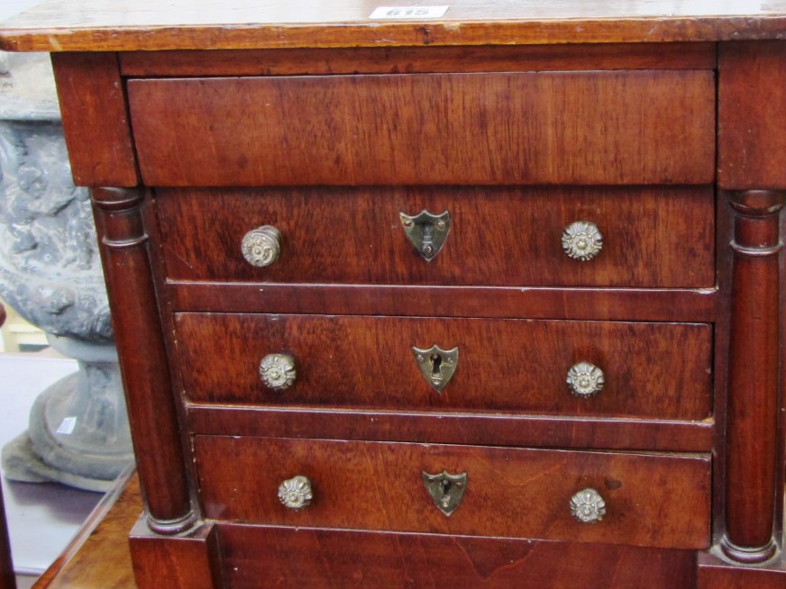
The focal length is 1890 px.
In the real world, the longest dimension of the third drawer at 450,357 is about 0.317 m.
The image puts the second drawer at 439,240 at a depth of 1.094 m.
From the lens, the third drawer at 450,357 is about 1.123 m away.
At full length, the top drawer at 430,131 measures close to 0.325 m.
From the lens, the top drawer at 430,131 is about 1.057 m away.
In real life, the second drawer at 439,240 is about 0.320 m long.
